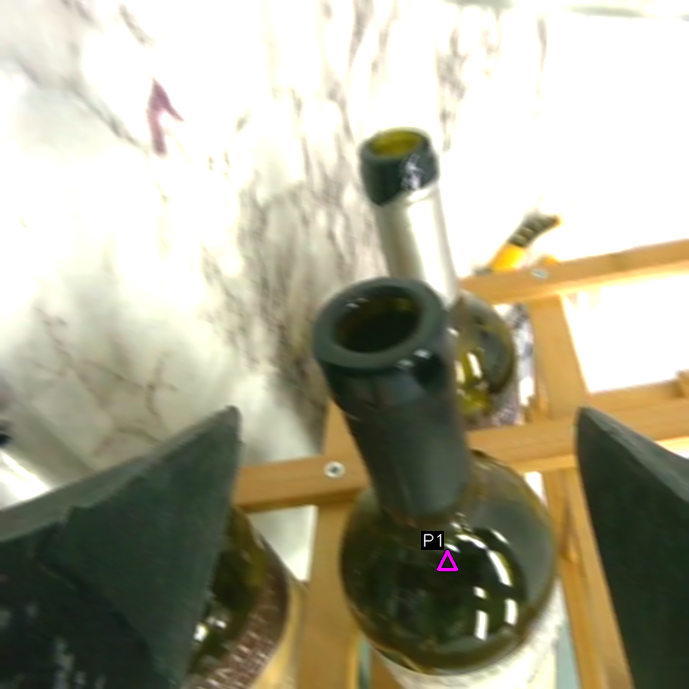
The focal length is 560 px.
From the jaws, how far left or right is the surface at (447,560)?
0.011 m to the right
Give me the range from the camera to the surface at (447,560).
0.159 m
